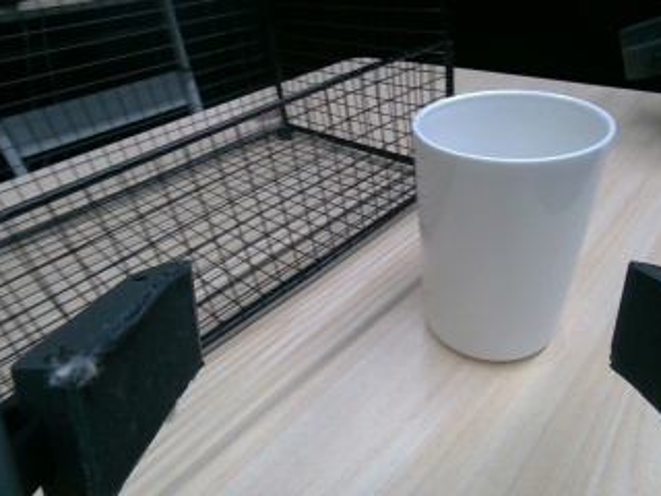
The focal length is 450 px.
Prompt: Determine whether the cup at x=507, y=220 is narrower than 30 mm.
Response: No

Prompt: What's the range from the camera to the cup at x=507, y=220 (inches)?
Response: 6.1 in

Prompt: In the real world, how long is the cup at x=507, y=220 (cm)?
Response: 11.7 cm

